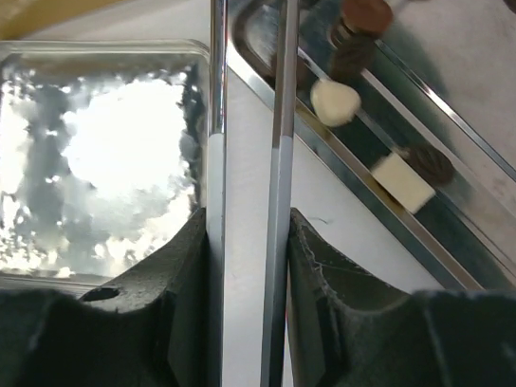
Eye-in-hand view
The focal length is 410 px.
If you kept only the pixel columns with index above width / 2, would the part of the silver tray near (87, 158) still be visible?
No.
Is the cream-white cube near (395, 175) closer to the right or left edge of the photo?
Right.
Imagine arms parked at each side of the frame. Which arm, right or left, would need to stretch less to reach the silver tray near (87, 158)?
Left.
